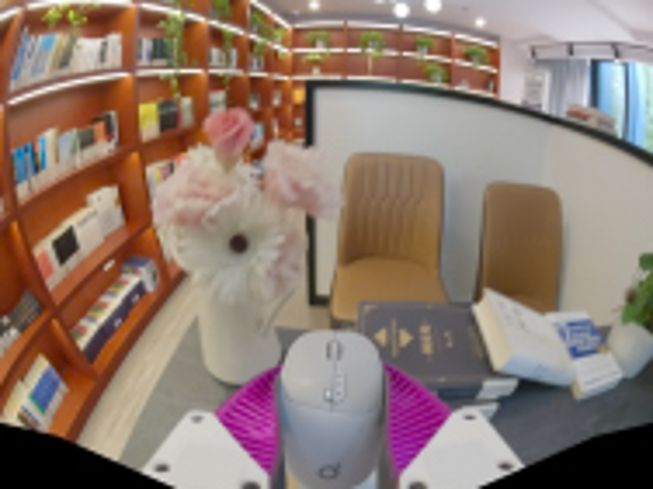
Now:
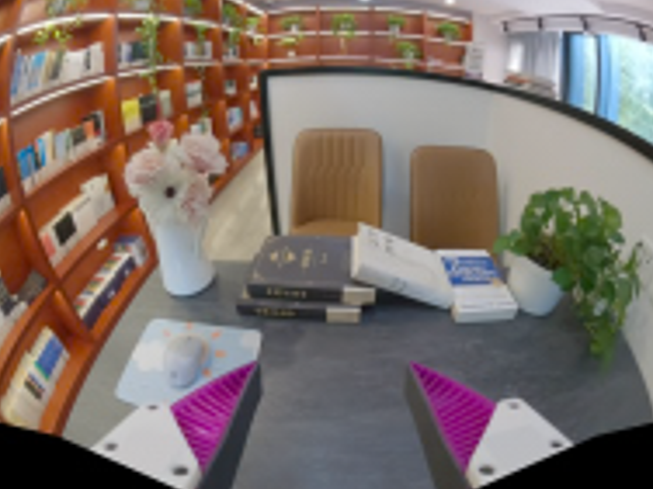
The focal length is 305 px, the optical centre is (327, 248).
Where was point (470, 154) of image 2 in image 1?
[541, 193]
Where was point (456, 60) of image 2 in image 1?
[483, 85]
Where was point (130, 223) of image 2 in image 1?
[141, 245]
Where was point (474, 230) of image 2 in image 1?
[538, 276]
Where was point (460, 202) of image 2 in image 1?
[528, 246]
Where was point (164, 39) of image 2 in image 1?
[190, 40]
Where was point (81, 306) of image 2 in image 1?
[82, 336]
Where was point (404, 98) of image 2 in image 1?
[466, 125]
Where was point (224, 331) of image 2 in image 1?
hidden
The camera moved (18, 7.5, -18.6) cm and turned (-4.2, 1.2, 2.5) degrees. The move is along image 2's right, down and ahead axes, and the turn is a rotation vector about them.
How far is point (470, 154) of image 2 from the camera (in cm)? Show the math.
Match in image 1: (541, 193)
Lens distortion: too large to triangulate
Depth by eye ≈ 107.4 cm
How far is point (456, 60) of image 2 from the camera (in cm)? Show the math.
Match in image 1: (483, 85)
Lens distortion: too large to triangulate
Depth by eye ≈ 364.2 cm
